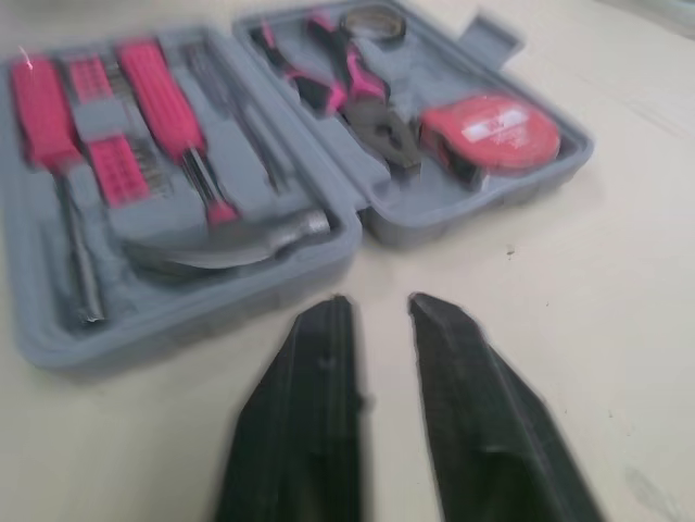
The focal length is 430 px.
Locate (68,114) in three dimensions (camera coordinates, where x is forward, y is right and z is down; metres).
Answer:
(0.203, -0.134, -0.071)

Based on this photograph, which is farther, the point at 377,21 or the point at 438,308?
the point at 377,21

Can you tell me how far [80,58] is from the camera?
0.764 ft

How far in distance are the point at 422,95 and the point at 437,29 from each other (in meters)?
0.069

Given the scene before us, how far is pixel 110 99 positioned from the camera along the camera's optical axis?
20.9 centimetres

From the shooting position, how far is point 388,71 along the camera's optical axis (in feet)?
0.819

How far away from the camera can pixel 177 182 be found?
187 millimetres

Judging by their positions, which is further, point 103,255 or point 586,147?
point 586,147

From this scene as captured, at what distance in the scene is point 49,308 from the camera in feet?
0.457

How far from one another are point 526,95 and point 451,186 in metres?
0.082

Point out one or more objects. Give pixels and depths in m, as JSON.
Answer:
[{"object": "hammer", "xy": [235, 235], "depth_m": 0.166}]

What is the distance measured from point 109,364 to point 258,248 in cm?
6.3

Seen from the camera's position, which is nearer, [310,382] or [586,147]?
[310,382]

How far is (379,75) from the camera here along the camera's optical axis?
0.240 m

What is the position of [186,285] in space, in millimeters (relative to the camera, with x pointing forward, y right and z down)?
(155, -59, 8)

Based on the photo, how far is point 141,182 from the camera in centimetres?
17.8

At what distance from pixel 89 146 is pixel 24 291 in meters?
0.080

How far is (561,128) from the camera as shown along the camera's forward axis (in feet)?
0.718
